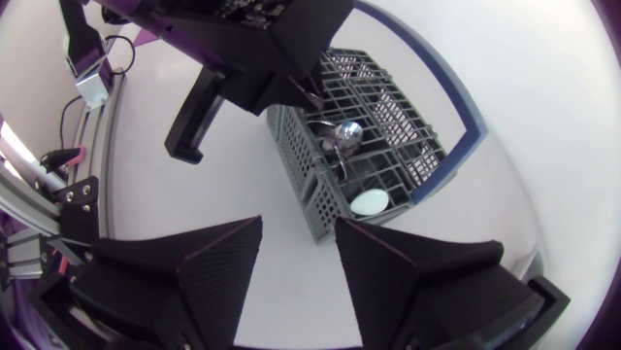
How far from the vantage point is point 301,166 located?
24.0 cm

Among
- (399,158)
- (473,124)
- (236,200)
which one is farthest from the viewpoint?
(236,200)

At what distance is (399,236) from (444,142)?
0.42 metres

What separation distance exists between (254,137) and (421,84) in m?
0.46

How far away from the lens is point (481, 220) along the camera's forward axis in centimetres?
31.3

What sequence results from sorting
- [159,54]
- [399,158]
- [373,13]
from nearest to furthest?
[373,13] → [399,158] → [159,54]

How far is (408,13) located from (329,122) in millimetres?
756

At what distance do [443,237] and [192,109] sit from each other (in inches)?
14.55

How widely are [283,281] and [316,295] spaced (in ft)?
0.14

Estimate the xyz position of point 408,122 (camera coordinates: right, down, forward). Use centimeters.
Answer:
(12.0, -4.7, 22.7)

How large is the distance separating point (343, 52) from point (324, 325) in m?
0.35

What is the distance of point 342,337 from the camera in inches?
7.92

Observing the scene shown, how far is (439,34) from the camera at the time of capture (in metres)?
0.54

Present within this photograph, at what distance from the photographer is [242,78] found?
110 millimetres

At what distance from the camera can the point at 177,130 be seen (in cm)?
11.2

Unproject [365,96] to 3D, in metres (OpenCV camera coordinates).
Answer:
(0.071, -0.075, 0.231)

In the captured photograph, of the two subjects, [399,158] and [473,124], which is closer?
[473,124]

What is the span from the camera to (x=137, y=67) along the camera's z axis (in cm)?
37.9

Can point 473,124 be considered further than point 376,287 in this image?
Yes

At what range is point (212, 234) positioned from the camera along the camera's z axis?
0.08 m

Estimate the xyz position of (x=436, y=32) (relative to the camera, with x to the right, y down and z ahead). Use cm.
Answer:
(45.3, -44.2, 54.4)

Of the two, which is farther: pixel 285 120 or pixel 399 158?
pixel 285 120

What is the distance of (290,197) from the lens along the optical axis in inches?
11.27
